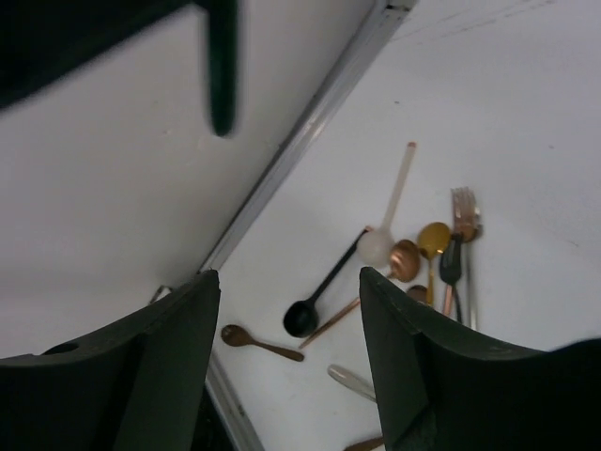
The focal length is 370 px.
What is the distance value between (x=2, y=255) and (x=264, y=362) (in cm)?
43.6

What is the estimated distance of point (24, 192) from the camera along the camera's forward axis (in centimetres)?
54.1

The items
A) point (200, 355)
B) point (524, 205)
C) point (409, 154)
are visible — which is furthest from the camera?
point (409, 154)

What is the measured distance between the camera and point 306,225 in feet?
1.88

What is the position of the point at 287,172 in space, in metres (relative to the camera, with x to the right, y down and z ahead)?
(-0.026, -0.099, 0.663)

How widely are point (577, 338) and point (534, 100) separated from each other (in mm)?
262

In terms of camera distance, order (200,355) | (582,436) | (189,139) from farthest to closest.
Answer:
(189,139)
(200,355)
(582,436)

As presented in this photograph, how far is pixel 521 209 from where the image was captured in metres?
0.39

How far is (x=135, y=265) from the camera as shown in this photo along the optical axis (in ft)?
2.33

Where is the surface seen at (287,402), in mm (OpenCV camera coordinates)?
(-19, 230, 487)

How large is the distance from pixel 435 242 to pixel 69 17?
0.40 meters

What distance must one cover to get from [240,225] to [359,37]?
1.348 ft

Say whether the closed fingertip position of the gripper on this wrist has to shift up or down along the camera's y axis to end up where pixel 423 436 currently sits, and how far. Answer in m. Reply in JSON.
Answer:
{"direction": "down", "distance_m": 0.023}

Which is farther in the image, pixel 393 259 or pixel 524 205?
pixel 393 259

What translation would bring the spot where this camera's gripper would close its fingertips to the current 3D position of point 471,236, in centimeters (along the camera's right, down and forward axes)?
(19.0, -1.0, 25.4)

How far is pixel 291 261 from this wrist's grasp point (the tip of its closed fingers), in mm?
419

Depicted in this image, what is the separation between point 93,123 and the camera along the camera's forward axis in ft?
1.80

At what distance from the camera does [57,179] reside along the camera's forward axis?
55.8cm

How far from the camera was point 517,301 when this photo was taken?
14.27 inches

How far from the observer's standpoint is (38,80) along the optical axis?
0.11m

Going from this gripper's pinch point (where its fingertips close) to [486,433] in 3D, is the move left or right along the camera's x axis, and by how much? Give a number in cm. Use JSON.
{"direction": "right", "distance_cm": 3.2}

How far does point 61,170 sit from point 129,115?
0.429 feet

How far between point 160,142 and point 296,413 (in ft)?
1.54

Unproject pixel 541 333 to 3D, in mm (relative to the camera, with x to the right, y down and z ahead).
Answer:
(223, 98, 342)

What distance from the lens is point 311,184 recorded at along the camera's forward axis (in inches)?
23.49

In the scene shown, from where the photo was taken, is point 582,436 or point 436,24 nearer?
point 582,436

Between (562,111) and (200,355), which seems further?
(562,111)
